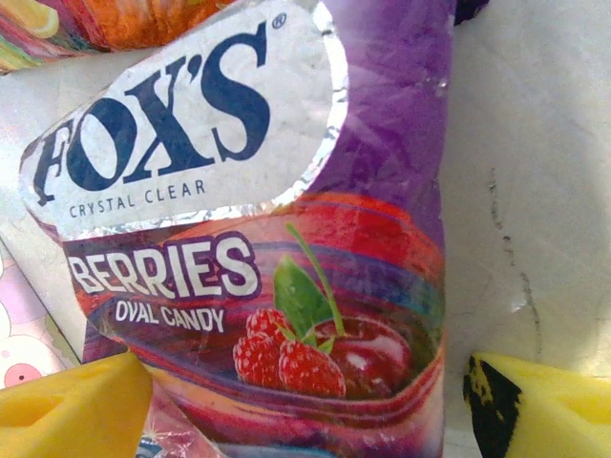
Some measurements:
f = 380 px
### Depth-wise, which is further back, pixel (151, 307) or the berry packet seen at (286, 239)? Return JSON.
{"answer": "pixel (151, 307)"}

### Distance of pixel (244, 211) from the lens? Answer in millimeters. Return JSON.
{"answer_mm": 60}

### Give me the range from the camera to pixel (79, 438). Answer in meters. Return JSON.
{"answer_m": 0.066}

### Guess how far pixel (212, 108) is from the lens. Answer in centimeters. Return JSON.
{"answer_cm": 6.1}

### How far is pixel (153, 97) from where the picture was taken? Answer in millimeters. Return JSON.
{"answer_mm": 68}

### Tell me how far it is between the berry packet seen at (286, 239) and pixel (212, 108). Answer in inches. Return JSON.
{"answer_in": 1.0}

